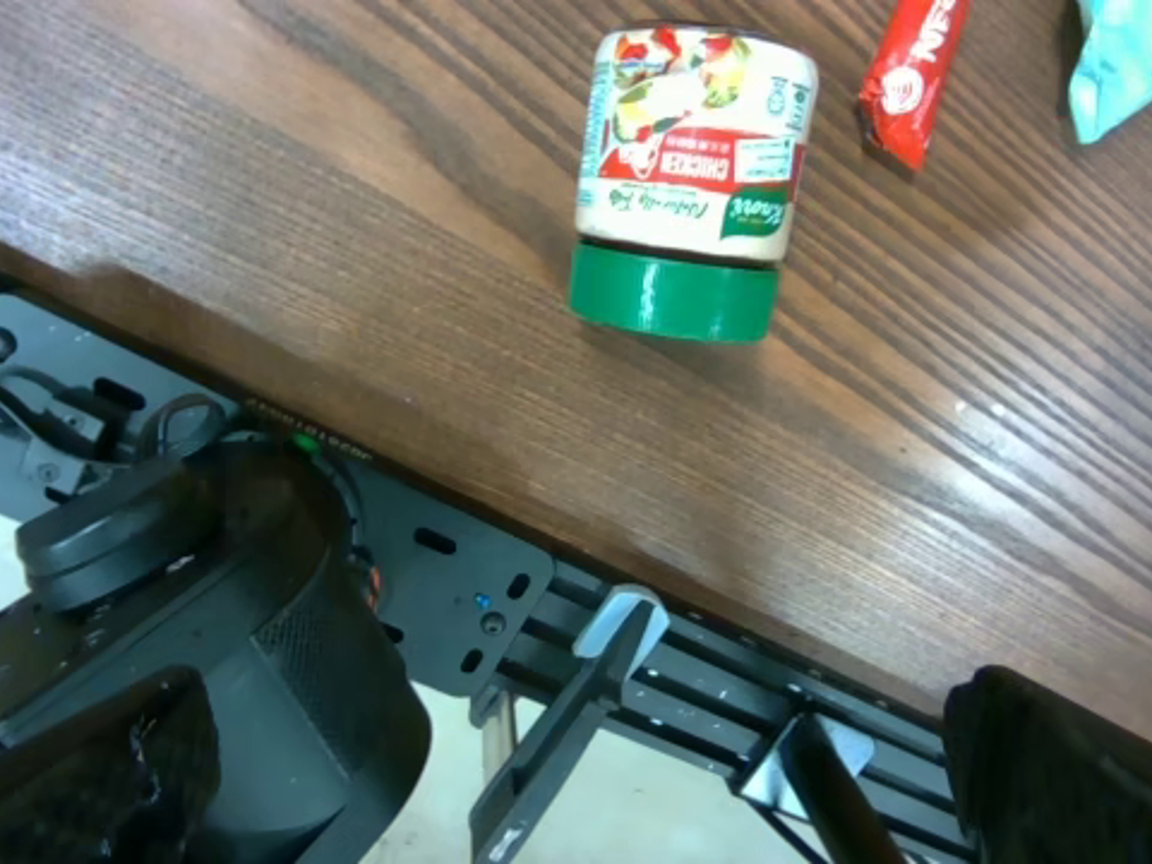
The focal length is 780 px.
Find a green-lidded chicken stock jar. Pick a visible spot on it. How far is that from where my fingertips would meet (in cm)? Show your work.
Where the fingertips would meet: at (583, 710), depth ≈ 9.5 cm
Green-lidded chicken stock jar: at (704, 87), depth ≈ 20.7 cm
Forward = object depth - fingertip depth = 20.7 - 9.5 = 11.2 cm
Right of the fingertips ≈ 3.1 cm
Down from the fingertips ≈ -12.6 cm
Total distance = sqrt(forward^2 + right^2 + down^2) = sqrt(11.2^2 + 3.1^2 + (-12.6)^2) = 17.1 cm
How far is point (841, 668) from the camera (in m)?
0.355
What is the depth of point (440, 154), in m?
0.263
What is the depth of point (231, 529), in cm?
15.3
